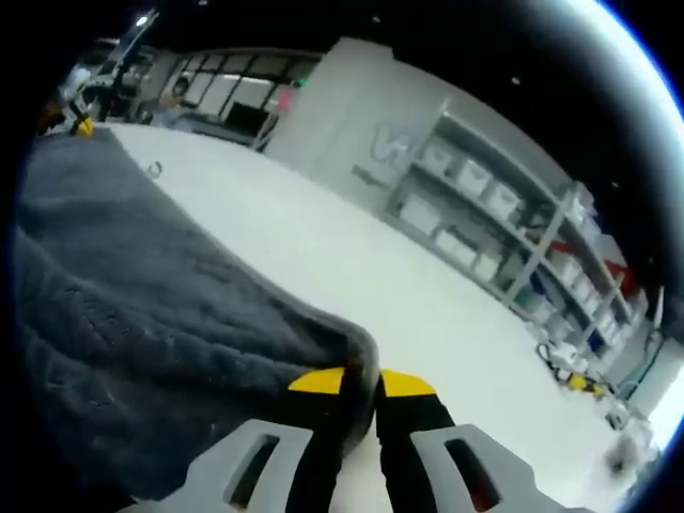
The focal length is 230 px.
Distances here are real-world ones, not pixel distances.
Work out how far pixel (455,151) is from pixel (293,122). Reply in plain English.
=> roughly 1.95 m
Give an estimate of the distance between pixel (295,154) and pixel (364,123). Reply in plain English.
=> Around 0.92 m, point to point.
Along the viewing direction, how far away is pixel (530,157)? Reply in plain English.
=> Its depth is about 1.94 m.
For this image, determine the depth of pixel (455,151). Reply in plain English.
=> 2.12 m from the camera.
